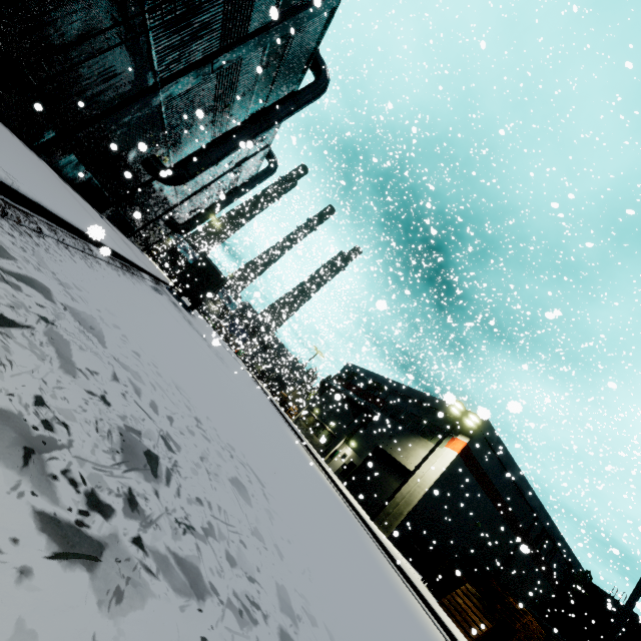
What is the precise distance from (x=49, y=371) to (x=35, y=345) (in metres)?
0.27

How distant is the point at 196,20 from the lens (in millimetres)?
10719

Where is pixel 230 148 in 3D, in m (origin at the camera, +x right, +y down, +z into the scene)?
(-5.08, -9.73, 18.16)

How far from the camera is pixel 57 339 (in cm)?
262

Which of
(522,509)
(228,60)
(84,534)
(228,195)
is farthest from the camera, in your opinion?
(228,195)

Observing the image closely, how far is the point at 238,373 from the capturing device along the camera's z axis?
23109mm

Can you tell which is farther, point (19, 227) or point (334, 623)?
point (19, 227)

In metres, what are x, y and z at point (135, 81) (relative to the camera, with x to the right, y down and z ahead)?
(-6.53, -8.44, 11.33)

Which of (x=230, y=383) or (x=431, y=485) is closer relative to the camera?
(x=230, y=383)

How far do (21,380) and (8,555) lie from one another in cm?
110

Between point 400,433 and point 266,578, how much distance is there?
27.6 meters

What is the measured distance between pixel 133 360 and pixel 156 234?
105 ft

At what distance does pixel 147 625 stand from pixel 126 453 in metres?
1.14

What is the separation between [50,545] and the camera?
1.25 meters

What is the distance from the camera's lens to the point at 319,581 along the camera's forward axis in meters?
3.68

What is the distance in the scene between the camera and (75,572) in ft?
4.12

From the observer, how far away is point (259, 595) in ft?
7.63

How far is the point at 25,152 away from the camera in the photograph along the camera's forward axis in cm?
844

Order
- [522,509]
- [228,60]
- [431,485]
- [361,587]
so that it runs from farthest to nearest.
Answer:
[522,509] > [431,485] > [228,60] > [361,587]

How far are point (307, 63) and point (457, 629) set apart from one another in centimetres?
2967

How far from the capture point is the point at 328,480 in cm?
1859

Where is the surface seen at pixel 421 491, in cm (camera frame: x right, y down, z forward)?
(693, 1176, 2206)

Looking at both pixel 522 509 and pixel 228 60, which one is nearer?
pixel 228 60
